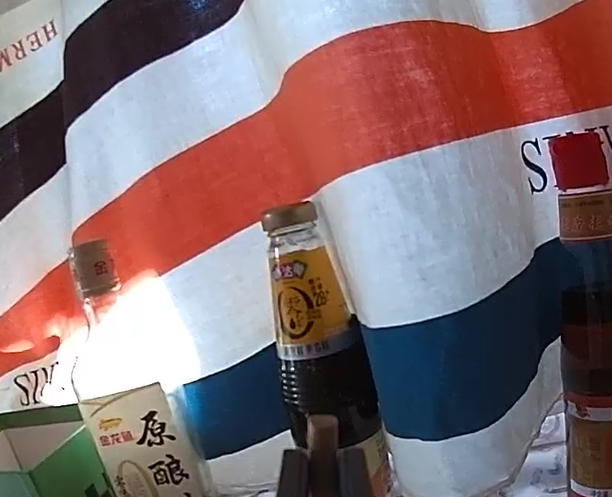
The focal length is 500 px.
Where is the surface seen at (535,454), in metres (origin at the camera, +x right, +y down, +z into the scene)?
(0.181, 0.156, 0.334)

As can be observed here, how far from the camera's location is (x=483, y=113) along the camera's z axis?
0.25 m

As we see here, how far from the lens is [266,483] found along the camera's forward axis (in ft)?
1.14

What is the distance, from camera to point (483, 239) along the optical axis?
233mm

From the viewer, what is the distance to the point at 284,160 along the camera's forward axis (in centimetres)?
30.4

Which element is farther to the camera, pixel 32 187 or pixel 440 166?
pixel 32 187

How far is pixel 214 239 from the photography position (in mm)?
314

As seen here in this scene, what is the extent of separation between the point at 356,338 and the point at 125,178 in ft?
0.60

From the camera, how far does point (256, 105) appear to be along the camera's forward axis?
0.30 m

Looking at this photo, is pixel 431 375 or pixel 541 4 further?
pixel 541 4

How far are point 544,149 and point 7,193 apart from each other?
0.39m

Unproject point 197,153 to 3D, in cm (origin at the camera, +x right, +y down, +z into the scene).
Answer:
(-6.9, -6.1, 30.8)

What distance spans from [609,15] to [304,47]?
16.8 cm

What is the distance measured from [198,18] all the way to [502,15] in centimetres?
19.4

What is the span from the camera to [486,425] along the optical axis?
230 millimetres

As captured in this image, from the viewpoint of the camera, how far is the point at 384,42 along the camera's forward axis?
0.22m

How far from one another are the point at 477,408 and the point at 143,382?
19.4 centimetres

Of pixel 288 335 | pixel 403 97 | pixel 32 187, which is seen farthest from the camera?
pixel 32 187

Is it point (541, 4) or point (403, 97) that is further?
point (541, 4)

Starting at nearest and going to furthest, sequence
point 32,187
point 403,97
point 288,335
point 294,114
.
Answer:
point 403,97 < point 294,114 < point 288,335 < point 32,187

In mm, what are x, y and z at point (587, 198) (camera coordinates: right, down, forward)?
(162, -35, 256)

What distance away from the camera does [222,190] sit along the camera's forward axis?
0.31 m

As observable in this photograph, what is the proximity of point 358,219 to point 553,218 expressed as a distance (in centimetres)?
13.6
